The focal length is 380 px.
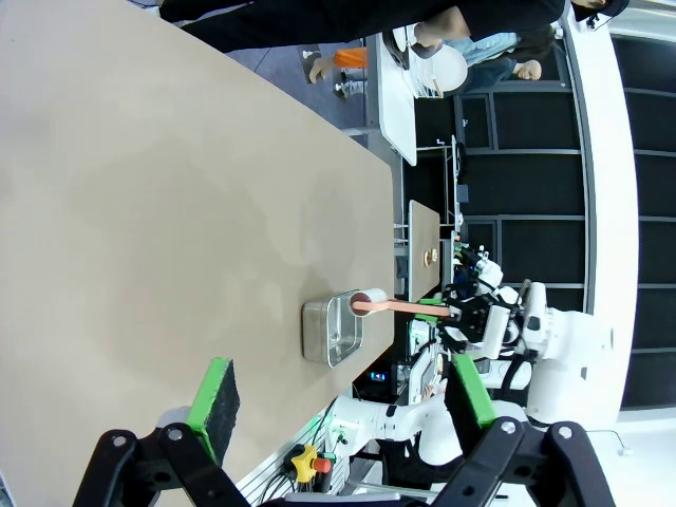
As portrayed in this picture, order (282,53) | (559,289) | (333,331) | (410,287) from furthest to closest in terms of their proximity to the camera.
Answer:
(559,289) > (282,53) > (410,287) > (333,331)

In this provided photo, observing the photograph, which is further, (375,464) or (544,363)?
(375,464)

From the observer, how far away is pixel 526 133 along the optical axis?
417.4 cm

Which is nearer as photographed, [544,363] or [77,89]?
[77,89]

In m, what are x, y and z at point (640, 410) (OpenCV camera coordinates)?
(3.740, 1.864, 3.395)

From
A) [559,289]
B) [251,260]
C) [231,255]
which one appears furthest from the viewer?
[559,289]

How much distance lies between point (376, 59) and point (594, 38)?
431.8cm

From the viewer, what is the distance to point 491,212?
14.442 ft

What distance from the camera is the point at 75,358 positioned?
0.270 m

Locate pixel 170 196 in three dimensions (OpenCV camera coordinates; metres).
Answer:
(-0.179, -0.067, 0.381)

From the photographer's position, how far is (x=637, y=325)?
137.06 inches

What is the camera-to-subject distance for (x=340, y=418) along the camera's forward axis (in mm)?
1112

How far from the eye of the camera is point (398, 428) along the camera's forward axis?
1056 mm

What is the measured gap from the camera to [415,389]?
224.6 cm

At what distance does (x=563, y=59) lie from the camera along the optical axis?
12.421ft

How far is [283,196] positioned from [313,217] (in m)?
0.111

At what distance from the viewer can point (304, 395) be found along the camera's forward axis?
0.669 metres

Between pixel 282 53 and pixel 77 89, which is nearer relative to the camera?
pixel 77 89

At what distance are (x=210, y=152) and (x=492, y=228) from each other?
14.666 ft

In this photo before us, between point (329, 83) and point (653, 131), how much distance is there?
390.2cm

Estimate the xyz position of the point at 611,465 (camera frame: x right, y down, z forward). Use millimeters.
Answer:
(2835, 2135, 2823)

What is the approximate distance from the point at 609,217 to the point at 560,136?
1167 millimetres

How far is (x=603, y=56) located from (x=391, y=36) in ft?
13.387
